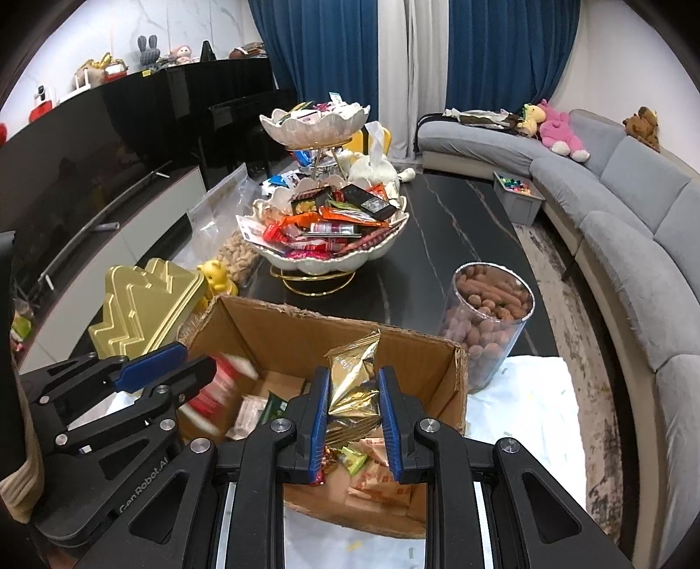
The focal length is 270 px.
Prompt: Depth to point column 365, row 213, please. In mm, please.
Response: Approx. 426 millimeters.

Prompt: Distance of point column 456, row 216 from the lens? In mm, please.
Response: Approx. 634 millimeters.

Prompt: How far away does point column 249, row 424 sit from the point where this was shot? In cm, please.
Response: Approx. 26.7 centimeters.

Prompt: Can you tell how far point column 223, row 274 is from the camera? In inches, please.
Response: Approx. 16.8 inches.

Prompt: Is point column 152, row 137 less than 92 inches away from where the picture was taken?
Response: Yes.

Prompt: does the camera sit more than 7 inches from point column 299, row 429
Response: No.

